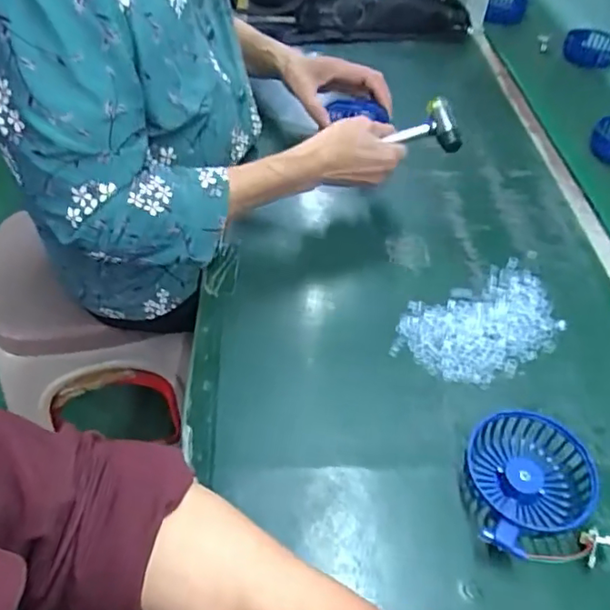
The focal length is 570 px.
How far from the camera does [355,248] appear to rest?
617 millimetres

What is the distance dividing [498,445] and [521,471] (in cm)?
3.1

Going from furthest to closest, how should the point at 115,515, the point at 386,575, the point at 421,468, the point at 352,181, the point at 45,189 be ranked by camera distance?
the point at 352,181 > the point at 45,189 > the point at 421,468 > the point at 386,575 > the point at 115,515

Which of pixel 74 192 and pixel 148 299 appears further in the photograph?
pixel 148 299

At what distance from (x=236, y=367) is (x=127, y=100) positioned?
25.4 cm

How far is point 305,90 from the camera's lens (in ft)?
2.397

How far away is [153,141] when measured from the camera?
56.9 cm

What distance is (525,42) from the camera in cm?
97.5

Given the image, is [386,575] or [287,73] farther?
[287,73]

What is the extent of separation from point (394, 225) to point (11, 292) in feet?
1.757

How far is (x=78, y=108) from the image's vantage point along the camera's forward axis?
0.462 meters

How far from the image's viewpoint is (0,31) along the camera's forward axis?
1.384 feet

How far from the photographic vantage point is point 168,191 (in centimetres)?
51.1

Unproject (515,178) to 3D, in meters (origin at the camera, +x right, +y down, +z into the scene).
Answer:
(0.256, -0.154, 0.691)

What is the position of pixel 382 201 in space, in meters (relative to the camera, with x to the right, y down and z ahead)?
(0.093, -0.125, 0.684)

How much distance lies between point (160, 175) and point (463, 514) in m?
0.382

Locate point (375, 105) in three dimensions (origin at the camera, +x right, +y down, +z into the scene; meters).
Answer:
(0.090, -0.259, 0.730)

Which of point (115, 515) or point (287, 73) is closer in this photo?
point (115, 515)

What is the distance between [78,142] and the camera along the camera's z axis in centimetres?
47.4

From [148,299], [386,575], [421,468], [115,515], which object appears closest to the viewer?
[115,515]

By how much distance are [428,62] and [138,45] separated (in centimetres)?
55.7

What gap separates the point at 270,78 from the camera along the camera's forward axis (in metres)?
0.749

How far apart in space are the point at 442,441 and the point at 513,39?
82.6 centimetres
